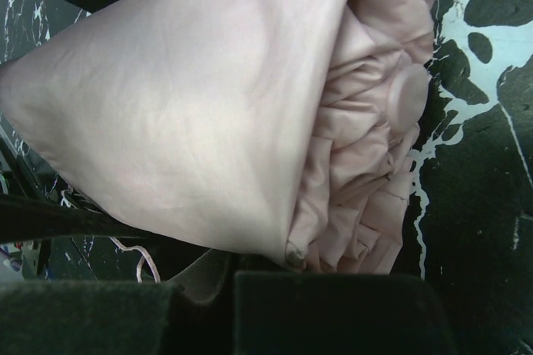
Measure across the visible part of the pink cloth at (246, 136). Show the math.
Actual size ≈ 12.3 cm
Edges: (21, 136), (416, 136)
Size in pixels = 416 - 21 = 395 px
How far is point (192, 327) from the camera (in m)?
0.042
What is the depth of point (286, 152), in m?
0.064
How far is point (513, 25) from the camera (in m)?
0.092
